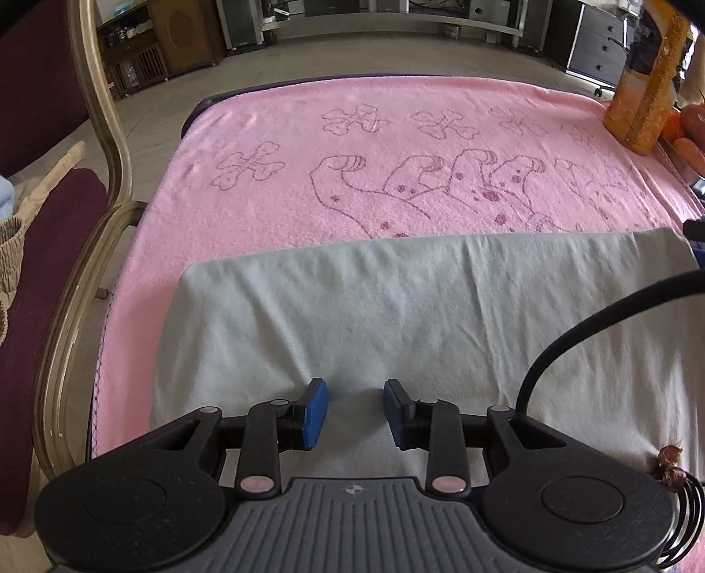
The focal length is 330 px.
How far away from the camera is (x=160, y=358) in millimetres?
158

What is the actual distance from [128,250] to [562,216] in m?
0.343

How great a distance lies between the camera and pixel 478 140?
26.0cm

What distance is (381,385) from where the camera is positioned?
15.0cm

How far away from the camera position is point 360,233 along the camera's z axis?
204mm

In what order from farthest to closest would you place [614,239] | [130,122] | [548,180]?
[130,122]
[548,180]
[614,239]

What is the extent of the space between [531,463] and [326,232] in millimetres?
177

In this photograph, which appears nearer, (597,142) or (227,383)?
(227,383)

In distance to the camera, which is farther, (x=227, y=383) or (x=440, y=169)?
(x=440, y=169)

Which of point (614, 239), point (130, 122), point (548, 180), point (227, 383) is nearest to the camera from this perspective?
point (227, 383)

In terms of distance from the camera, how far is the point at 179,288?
17.4 centimetres

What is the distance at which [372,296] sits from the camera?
0.172 meters

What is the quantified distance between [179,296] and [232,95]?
0.323 m

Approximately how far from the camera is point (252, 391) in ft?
0.487

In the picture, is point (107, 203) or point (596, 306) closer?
point (596, 306)

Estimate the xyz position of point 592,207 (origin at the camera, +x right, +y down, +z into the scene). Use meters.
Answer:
(0.206, -0.090, 0.219)

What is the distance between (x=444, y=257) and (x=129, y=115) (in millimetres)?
1988

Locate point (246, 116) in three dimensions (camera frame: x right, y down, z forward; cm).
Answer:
(-11.8, -21.2, 29.7)

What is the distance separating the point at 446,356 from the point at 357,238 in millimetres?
93

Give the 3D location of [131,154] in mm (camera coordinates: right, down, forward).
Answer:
(-926, -647, 1008)

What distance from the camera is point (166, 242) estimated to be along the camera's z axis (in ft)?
0.695

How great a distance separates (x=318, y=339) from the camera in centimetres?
16.1

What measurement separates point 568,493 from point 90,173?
0.402 m
